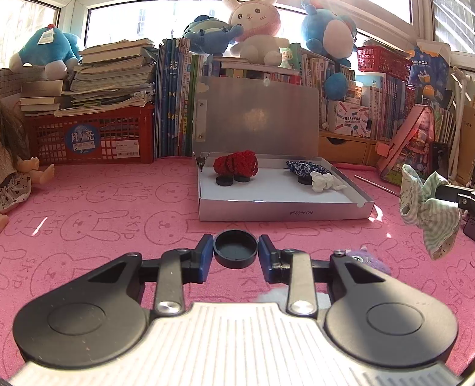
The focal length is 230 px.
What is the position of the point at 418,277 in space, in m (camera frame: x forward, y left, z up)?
(0.228, -0.256, -0.120)

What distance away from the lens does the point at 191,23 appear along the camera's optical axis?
50.6cm

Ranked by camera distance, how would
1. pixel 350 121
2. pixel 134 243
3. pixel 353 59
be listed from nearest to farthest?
pixel 134 243
pixel 350 121
pixel 353 59

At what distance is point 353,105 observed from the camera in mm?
567

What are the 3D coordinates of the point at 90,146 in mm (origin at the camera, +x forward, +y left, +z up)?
(469, 364, 114)

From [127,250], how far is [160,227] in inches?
2.35

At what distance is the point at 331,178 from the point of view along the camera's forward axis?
438 millimetres

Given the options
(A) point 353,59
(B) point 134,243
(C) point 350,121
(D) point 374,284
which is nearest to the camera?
(D) point 374,284

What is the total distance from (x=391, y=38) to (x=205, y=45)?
79.0 cm

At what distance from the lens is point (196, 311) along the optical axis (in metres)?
0.06

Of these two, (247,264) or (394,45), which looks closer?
(247,264)

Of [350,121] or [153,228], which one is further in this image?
[350,121]

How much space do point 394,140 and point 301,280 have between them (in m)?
0.68

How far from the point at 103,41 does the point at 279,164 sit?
0.73 m

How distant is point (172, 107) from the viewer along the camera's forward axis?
1.607ft

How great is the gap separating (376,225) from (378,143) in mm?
345

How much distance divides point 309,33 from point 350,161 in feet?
1.33

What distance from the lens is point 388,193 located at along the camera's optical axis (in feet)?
1.57

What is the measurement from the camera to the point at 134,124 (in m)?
0.47

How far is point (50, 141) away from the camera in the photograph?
43.4cm

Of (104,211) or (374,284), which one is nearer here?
(374,284)

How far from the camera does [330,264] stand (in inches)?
3.66

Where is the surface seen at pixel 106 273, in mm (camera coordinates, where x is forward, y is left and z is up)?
(77, 53, -33)
